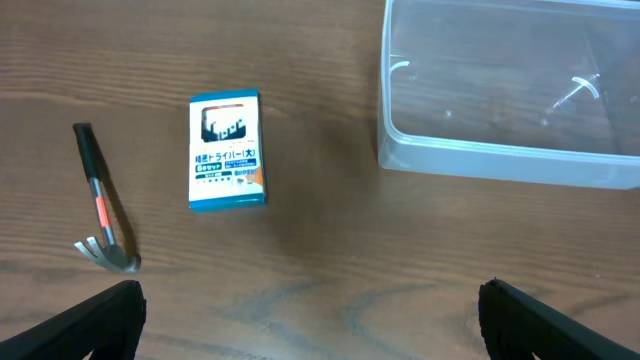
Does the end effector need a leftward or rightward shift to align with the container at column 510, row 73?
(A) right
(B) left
A
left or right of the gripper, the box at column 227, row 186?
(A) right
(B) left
B
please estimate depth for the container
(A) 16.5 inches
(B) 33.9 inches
A
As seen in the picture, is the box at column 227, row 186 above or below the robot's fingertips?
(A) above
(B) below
A
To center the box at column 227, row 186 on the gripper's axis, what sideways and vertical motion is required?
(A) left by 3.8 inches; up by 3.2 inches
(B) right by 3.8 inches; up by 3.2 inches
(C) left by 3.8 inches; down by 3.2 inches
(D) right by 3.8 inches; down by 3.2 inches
C
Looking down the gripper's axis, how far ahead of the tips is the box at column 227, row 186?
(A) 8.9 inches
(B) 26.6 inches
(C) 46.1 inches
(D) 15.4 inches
A
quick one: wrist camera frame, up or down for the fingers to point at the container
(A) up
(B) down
A
